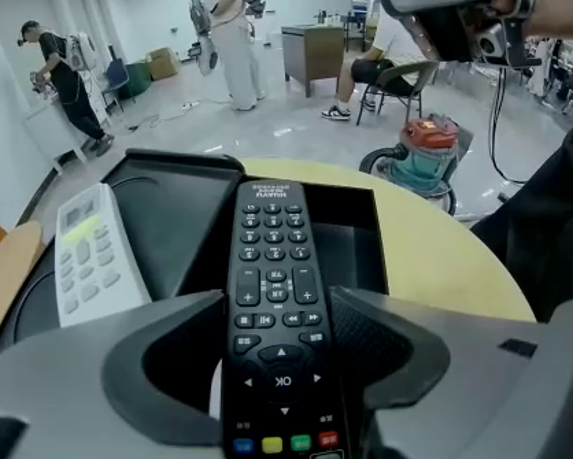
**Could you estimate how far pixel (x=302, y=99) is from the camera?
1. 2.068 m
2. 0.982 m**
1. 2.068 m

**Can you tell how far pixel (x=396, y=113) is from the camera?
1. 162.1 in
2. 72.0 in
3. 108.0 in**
2. 72.0 in

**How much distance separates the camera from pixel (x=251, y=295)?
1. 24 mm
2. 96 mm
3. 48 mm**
2. 96 mm

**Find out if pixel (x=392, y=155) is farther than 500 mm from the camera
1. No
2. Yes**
2. Yes

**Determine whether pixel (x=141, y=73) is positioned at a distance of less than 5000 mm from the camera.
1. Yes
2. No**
1. Yes

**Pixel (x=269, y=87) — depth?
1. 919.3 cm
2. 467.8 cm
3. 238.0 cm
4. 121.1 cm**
3. 238.0 cm

